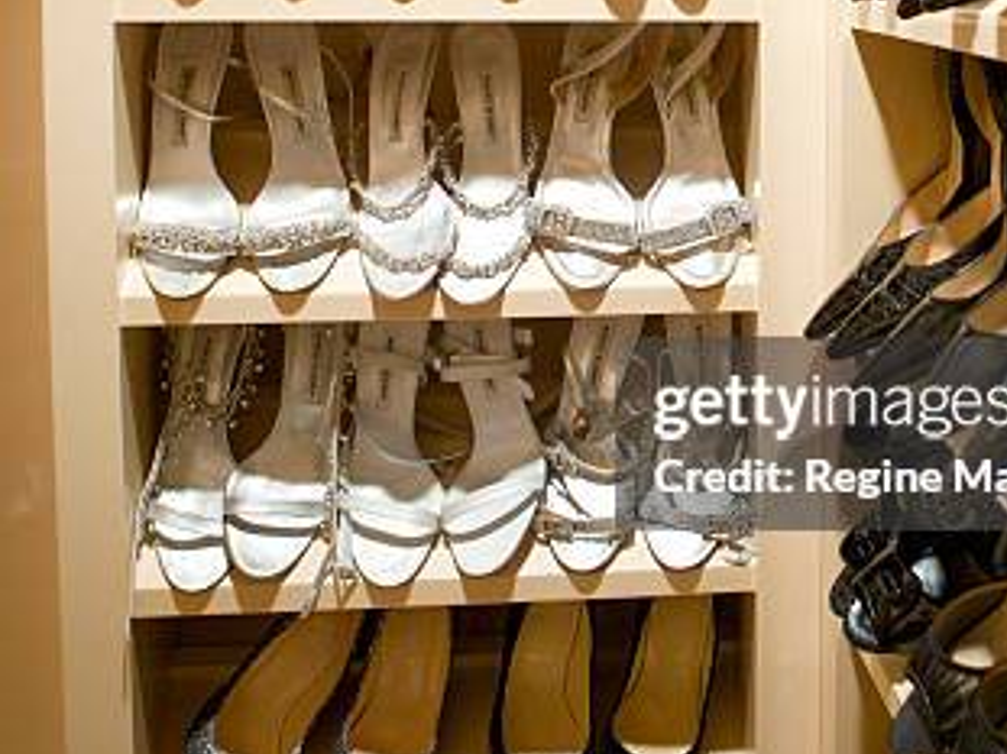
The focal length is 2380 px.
Judging from the image, the strappy high heel sandal located at x=487, y=166 is about 0.7 ft long.
The estimated depth of the strappy high heel sandal located at x=487, y=166 from the camera is 6.4 ft.
